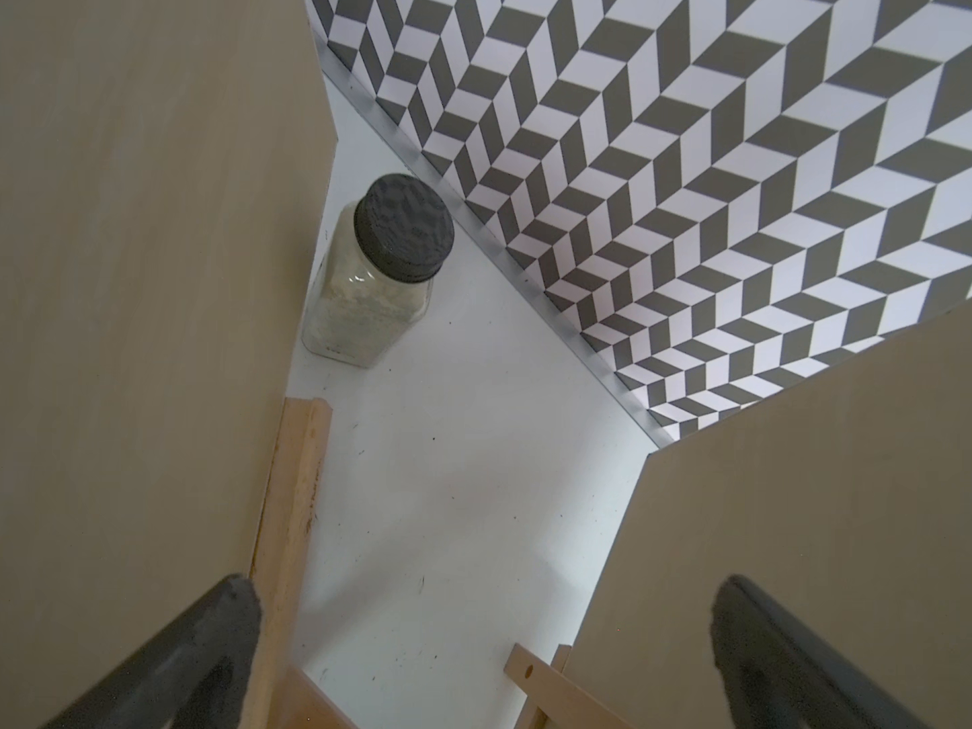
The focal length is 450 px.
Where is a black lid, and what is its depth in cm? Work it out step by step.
Location: (402, 216)
Edge pixels: (361, 200), (446, 257)
Span in pixels = sqrt((446 - 361)^2 + (257 - 200)^2) = 102 px
Physical span ≈ 4.8 cm
Depth = focal length * physical span / span in pixels = 450 * 4.8 / 102 = 21.2 cm
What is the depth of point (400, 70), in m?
0.357
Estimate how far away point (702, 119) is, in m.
0.271
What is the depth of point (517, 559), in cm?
33.3
